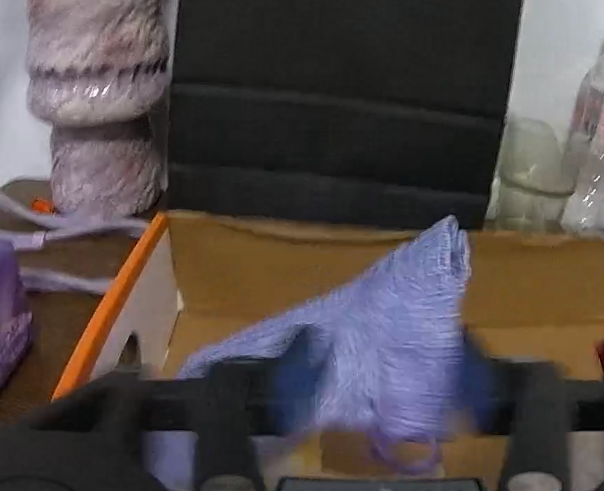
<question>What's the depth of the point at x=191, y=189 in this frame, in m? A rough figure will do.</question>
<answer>About 0.41 metres.</answer>
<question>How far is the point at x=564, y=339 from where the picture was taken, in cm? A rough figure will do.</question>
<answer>I'd estimate 33 centimetres.</answer>
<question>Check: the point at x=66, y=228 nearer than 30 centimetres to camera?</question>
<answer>No.</answer>
